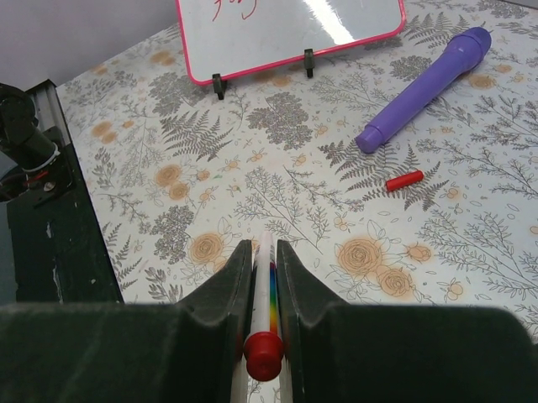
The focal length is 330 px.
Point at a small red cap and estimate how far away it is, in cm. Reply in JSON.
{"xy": [404, 180], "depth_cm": 35.8}
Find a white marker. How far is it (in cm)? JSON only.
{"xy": [266, 268], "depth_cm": 12.6}
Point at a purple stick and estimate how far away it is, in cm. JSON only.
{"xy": [424, 84], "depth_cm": 40.3}
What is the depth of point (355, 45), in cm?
50.1
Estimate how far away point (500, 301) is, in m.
0.276
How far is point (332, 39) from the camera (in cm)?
50.3
